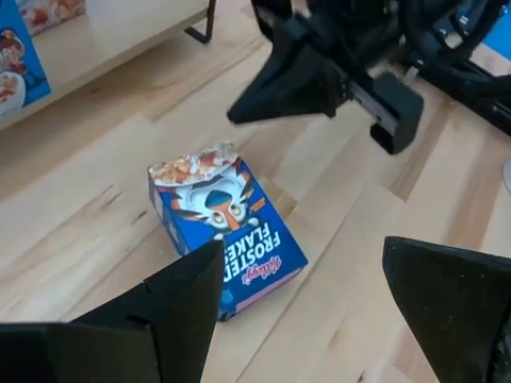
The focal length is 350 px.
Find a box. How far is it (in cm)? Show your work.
Location: (208, 196)
Opposite edges: (181, 157), (266, 293)
Size in pixels = √((266 − 181)² + (293 − 157)²) = 160 px
Real size ≈ 11.9 cm
Depth = focal length × real size ÷ size in pixels = 350 × 11.9 ÷ 160 = 26.0 cm
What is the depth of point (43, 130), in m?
0.295
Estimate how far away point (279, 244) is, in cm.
24.9
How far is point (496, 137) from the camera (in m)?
0.472
